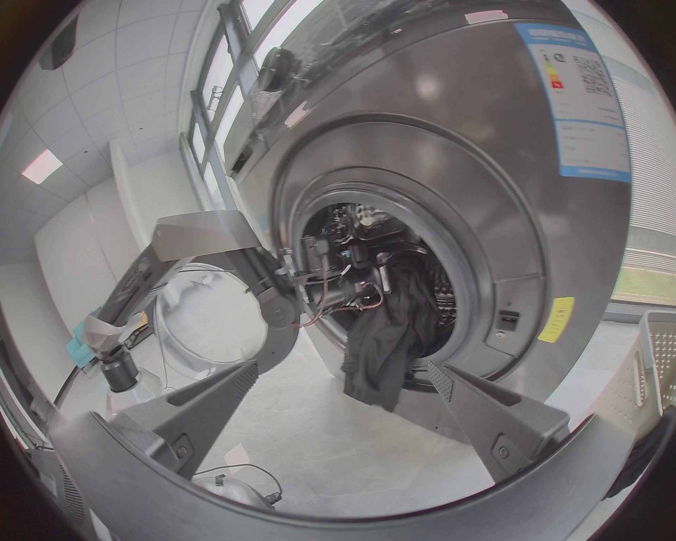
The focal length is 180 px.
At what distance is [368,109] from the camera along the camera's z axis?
13.3 cm

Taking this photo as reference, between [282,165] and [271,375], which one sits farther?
[271,375]

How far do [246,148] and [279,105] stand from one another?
131mm

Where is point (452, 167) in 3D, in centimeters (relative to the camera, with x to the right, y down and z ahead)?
(9.1, -8.3, 12.0)

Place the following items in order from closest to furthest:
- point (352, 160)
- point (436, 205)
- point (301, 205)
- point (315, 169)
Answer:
point (436, 205), point (352, 160), point (315, 169), point (301, 205)

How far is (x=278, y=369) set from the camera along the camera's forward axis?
77.3 centimetres

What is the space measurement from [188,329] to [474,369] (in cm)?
59.2

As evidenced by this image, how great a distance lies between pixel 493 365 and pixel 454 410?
0.595 feet

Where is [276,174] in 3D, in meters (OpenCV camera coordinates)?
(-0.102, -0.157, 0.272)

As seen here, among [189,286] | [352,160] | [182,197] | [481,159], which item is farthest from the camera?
[182,197]

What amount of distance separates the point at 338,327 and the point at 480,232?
340mm

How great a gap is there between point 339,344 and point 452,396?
15.55 inches

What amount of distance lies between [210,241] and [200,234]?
0.055 ft

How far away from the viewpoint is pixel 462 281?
163 millimetres

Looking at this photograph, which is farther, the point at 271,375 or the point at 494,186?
the point at 271,375

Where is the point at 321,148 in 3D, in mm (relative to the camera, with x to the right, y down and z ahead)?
(-20, -145, 193)

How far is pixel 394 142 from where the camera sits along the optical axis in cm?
13.9

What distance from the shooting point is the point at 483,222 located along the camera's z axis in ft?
0.412

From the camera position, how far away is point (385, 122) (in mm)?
132

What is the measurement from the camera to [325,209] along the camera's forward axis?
10.64 inches

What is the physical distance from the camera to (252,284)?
9.44 inches

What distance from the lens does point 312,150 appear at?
0.666 feet

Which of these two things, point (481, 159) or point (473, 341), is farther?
point (473, 341)
